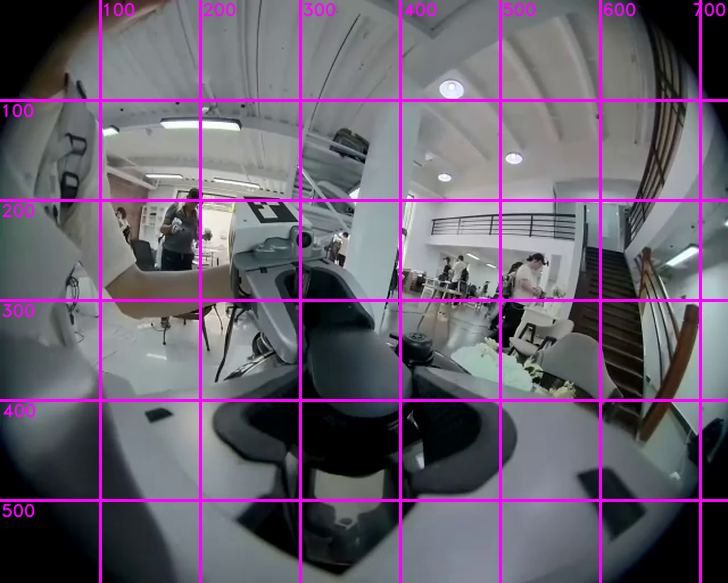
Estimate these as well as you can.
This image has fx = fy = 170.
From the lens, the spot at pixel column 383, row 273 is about 1039 mm away.
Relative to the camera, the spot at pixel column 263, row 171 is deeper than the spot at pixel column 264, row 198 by 3105 mm.
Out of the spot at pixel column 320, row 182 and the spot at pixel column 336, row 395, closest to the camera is the spot at pixel column 336, row 395.
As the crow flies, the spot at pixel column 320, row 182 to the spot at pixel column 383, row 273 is 797 mm.
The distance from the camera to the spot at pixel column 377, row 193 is 912 mm.
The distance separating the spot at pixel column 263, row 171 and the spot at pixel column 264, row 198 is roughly 4610 mm.
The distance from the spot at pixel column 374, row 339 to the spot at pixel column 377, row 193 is 976 mm.
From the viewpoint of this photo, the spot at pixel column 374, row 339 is 121 mm away.
